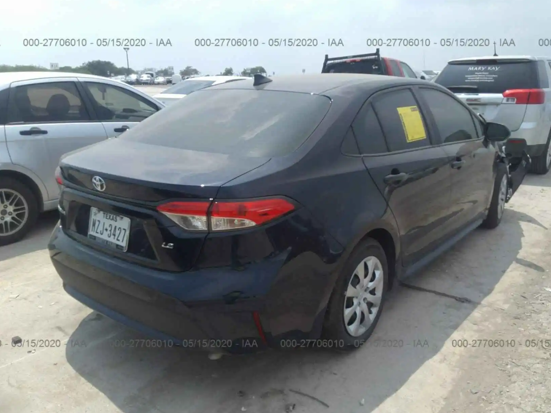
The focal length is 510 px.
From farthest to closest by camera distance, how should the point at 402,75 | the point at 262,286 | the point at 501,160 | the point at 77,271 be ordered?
the point at 402,75 > the point at 501,160 > the point at 77,271 > the point at 262,286

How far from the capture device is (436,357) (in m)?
3.21

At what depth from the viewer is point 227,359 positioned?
125 inches

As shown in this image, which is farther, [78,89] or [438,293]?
[78,89]

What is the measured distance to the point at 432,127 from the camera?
156 inches

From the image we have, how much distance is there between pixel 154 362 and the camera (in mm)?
3112

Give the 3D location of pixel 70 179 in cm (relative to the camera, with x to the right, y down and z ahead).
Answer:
(-120, -16, 301)

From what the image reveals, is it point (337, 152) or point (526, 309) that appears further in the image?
point (526, 309)

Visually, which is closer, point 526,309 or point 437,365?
point 437,365

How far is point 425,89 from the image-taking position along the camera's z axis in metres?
4.08

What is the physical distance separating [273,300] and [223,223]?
1.52 ft

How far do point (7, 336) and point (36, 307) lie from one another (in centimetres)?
38

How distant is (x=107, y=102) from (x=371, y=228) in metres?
3.94

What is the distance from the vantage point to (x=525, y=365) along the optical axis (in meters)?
3.13

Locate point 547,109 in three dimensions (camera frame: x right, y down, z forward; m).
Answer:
(4.02, -1.43, 7.61)

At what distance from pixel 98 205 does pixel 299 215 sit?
43.4 inches

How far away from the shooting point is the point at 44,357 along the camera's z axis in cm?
316

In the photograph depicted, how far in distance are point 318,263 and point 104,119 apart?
154 inches

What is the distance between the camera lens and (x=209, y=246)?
2428 millimetres

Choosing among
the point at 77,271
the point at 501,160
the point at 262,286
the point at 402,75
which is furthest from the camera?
the point at 402,75

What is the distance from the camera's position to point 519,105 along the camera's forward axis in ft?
24.3

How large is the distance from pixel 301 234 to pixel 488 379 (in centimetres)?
147

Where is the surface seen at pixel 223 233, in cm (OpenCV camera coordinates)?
(-25, 13, 242)
